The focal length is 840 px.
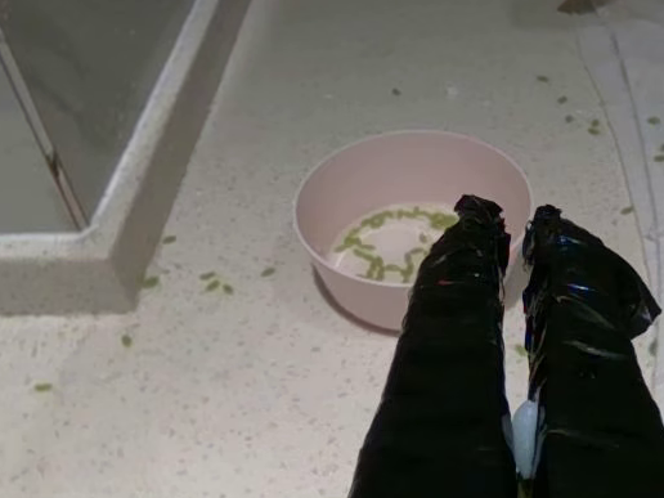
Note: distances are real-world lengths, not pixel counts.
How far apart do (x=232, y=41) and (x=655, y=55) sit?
0.298 m

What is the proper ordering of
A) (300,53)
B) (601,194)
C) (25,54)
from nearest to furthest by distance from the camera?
(25,54) → (601,194) → (300,53)

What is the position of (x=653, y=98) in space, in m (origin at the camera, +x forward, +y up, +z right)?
(0.528, 0.097, 0.207)

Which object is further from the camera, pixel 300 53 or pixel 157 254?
pixel 300 53

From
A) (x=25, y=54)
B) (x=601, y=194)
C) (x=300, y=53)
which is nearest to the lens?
(x=25, y=54)

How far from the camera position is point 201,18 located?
585 mm

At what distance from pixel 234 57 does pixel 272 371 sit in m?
0.290

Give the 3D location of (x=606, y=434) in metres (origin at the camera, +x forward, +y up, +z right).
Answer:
(0.090, -0.021, 0.031)

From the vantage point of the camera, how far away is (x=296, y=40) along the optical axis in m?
0.630

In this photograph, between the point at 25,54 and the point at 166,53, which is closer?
the point at 25,54

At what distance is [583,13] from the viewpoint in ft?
2.014

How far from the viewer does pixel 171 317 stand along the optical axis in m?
0.437

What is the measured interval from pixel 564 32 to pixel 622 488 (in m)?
0.565

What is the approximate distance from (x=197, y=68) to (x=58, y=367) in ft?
0.730

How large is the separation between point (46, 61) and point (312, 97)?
0.210m

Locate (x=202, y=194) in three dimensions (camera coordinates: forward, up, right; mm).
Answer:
(506, 31, -74)

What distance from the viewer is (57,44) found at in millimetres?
411

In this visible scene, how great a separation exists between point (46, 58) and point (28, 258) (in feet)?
0.313

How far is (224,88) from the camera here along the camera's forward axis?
1.935 feet

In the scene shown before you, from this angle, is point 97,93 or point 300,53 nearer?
point 97,93

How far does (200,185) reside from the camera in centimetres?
51.2

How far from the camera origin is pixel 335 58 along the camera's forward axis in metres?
0.608

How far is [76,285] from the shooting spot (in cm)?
43.2
